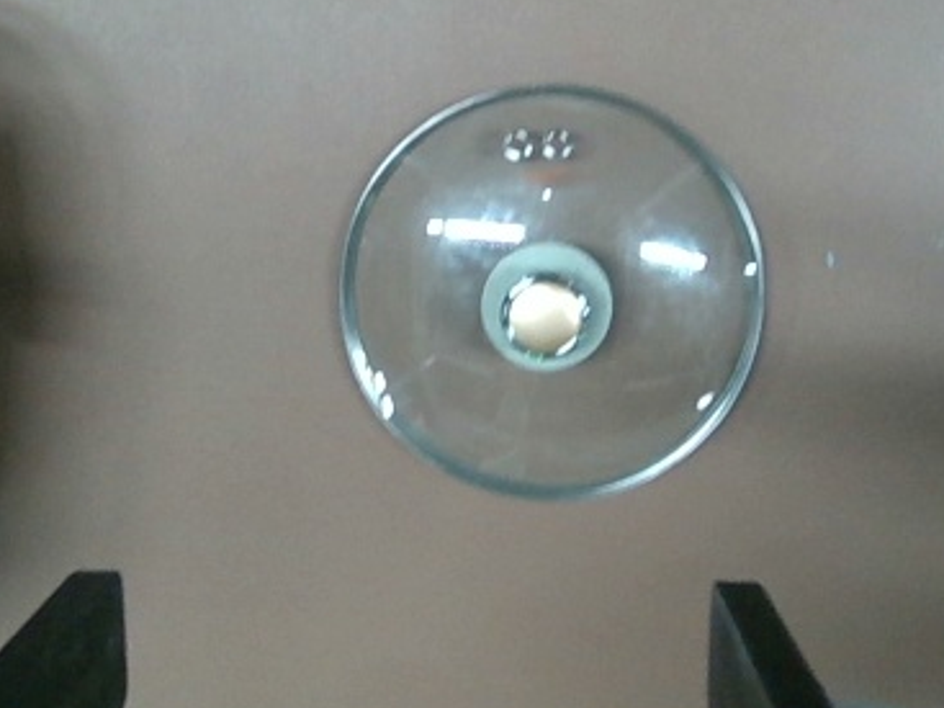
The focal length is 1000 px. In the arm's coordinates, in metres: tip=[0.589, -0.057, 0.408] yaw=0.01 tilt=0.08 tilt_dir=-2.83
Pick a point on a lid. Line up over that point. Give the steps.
Lid: at (556, 266)
Going straight down, the gripper lands at: (514, 299)
Offset right in the image: about 0.023 m
Offset up in the image: about 0.015 m
Image right, in the arm's axes = (cos(yaw), sin(yaw)) = (cos(0.01), sin(0.01)) = (1.000, 0.010)
Image up, in the arm's axes = (-sin(yaw), cos(yaw)) = (-0.010, 1.000)
Move = offset right * image right + offset up * image up = 0.023 * (1.000, 0.010) + 0.015 * (-0.010, 1.000) = (0.023, 0.015) m
Goal = tip + move = (0.589, -0.057) + (0.023, 0.015) = (0.612, -0.042) m
Length of the move = sqrt(0.023^2 + 0.015^2) = 0.027 m
Lined up before moving (within 0.02 m)? 0.027 >= 0.02, so no
